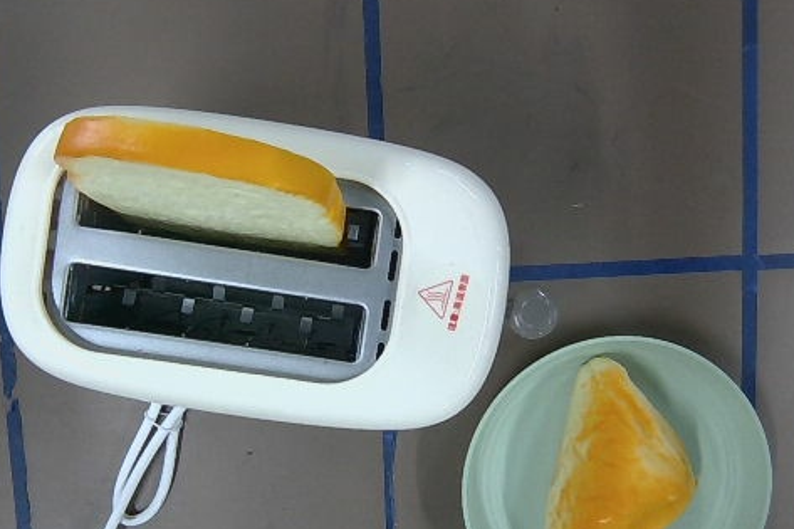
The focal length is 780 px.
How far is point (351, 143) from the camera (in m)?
0.338
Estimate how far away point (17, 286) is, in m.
0.333
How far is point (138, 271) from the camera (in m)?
0.340
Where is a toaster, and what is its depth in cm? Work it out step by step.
Position in the image: (371, 331)
Endpoints: (4, 231), (504, 306)
Apparent size = sqrt((504 - 4)^2 + (306 - 231)^2) = 506 px
Physical size: about 21.7 cm
Distance from the camera = focal length * physical size / apparent size = 780 * 21.7 / 506 = 33.5 cm
